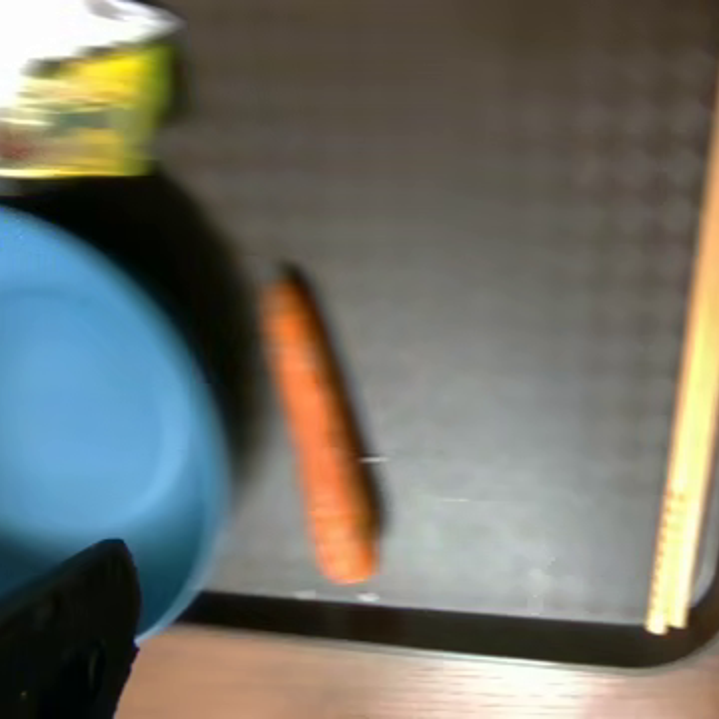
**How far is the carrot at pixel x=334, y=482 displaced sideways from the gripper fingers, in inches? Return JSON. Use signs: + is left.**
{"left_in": 1.7}

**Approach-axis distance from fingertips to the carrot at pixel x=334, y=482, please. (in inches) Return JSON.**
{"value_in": 6.1}

